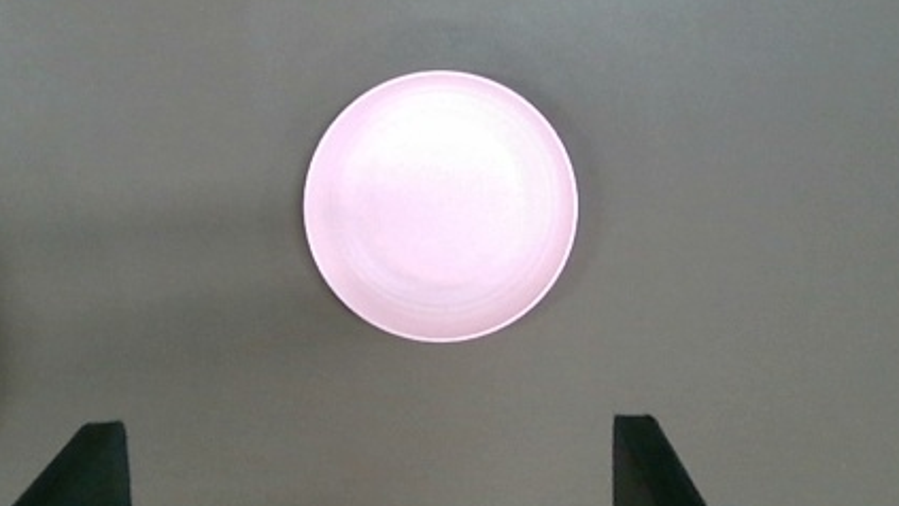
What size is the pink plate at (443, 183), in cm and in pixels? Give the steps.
True span ≈ 19.7 cm
Opposite edges: (304, 206), (577, 206)
Apparent span = 577 − 304 = 273 px
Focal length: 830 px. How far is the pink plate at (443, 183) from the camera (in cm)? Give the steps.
Distance from the camera = focal length × true span ÷ apparent span = 830 × 19.7 ÷ 273 = 59.9 cm
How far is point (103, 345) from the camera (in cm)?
62.6
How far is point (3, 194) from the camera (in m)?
0.620
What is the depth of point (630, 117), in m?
0.611
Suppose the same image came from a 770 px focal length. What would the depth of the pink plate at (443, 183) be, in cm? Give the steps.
Distance from the camera = focal length × true span ÷ apparent span = 770 × 19.7 ÷ 273 = 55.6 cm
